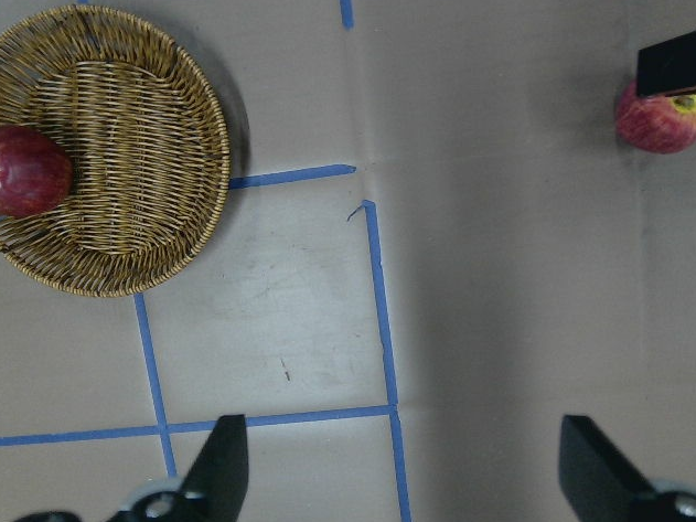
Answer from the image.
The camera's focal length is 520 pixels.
| estimated 3D distance, the spot at pixel (457, 87) to the spot at pixel (443, 130) | 0.04 metres |
| depth reading for the spot at pixel (684, 461) | 0.50 metres |
| 3D distance between the spot at pixel (338, 117) and the spot at pixel (276, 426) | 0.31 metres |
| the spot at pixel (632, 21) range from camera | 0.43 metres |
| depth at the spot at pixel (276, 426) | 0.52 metres |
| depth of the spot at pixel (338, 117) | 0.46 metres |
| straight-line distance the spot at pixel (684, 461) to the spot at pixel (632, 21) | 0.42 metres |
| camera range to the spot at pixel (443, 130) | 0.46 metres |
